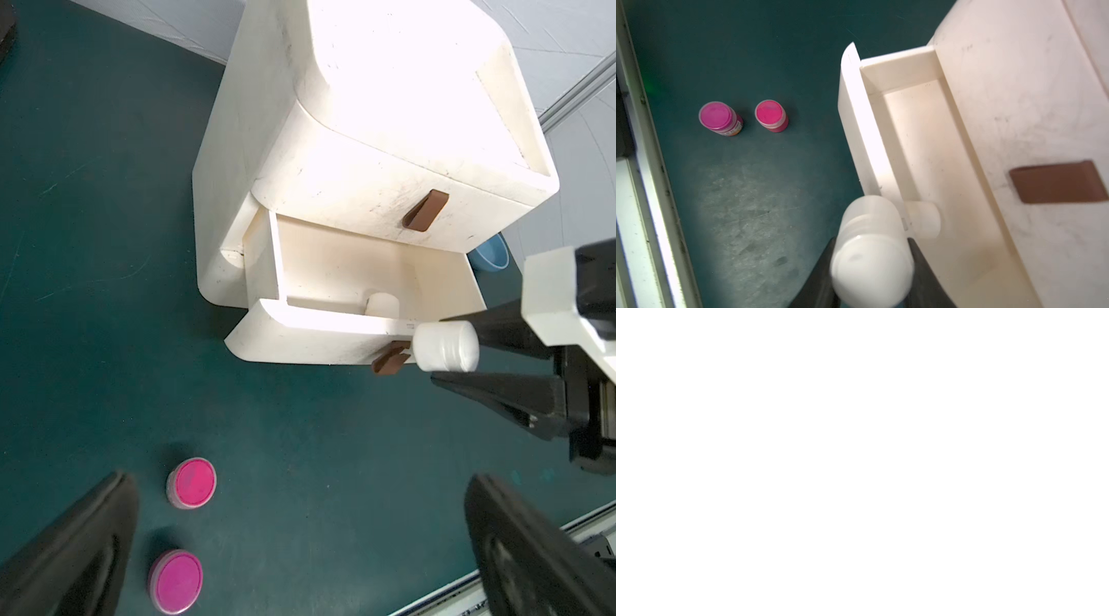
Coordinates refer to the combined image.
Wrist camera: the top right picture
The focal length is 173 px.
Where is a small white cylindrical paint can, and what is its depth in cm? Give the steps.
Position in the image: (871, 256)
Edges: (832, 251), (910, 251)
Apparent size = 910 − 832 = 78 px
Actual size ≈ 3.0 cm
Depth = focal length × actual size / apparent size = 173 × 3.0 / 78 = 6.7 cm
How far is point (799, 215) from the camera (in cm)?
25.1
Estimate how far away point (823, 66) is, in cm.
30.2
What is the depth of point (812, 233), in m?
0.251
